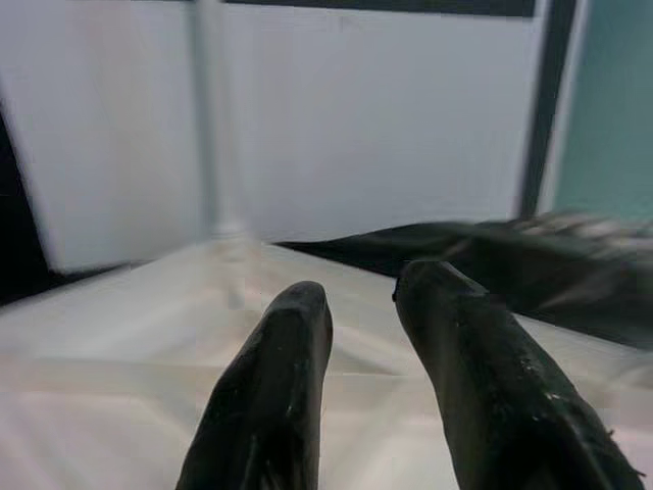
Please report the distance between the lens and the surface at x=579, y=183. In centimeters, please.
85.9
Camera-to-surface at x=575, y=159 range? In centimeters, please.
84.1
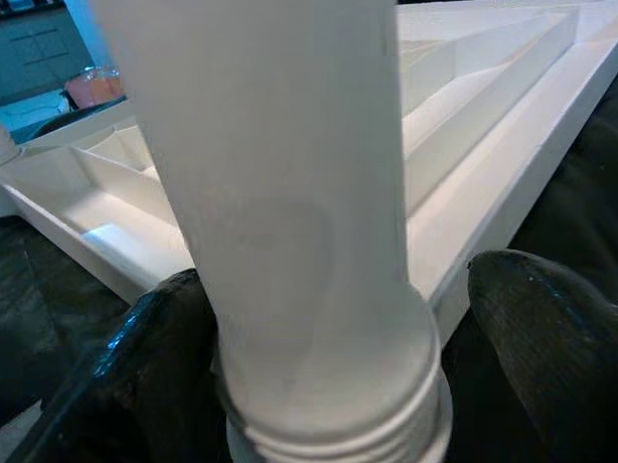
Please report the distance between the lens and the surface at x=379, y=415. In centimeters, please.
6.7
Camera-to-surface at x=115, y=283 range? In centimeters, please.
18.2
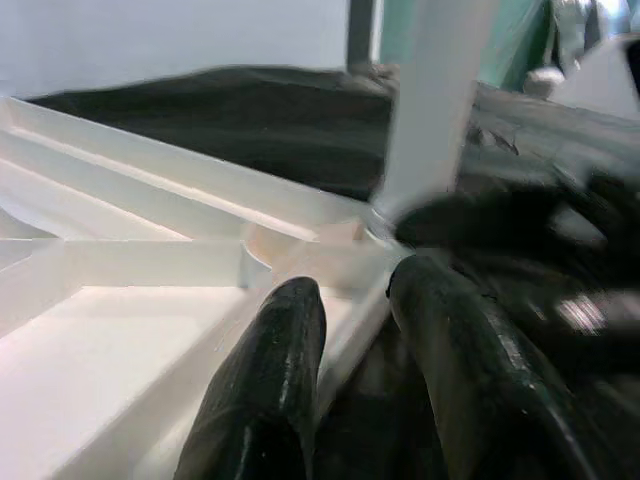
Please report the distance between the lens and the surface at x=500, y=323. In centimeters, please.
6.5
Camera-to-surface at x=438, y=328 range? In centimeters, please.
7.3
